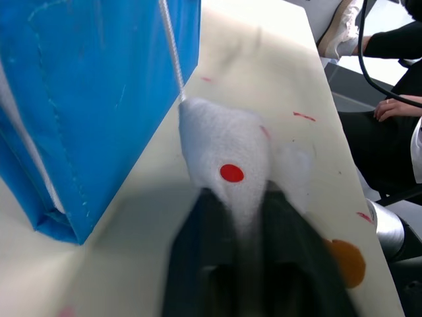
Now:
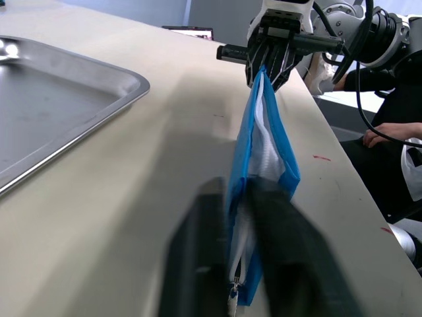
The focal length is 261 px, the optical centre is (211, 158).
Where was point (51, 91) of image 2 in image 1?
out of view
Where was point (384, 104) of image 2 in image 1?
[406, 74]
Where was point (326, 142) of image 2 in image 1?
[316, 99]
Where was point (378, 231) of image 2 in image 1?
[353, 215]
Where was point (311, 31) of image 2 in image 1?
out of view
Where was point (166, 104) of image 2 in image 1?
hidden
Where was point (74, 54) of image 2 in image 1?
out of view
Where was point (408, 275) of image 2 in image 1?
[378, 279]
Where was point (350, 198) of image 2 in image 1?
[327, 169]
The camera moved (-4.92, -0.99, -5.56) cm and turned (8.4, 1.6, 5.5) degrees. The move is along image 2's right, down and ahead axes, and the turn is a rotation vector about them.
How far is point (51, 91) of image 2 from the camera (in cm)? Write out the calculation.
Match in image 1: out of view, so can't triangulate
Depth by eye ≈ 28.7 cm
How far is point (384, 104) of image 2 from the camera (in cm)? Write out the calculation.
Match in image 1: (406, 74)
Lens distortion: small
Corrected for the turn = (406, 74) rotated by (-8.4, -1.6, -5.5) degrees = (381, 99)
Shift in y = 99 - 104 = -5 px, too small to triangulate
Depth by eye ≈ 110.0 cm
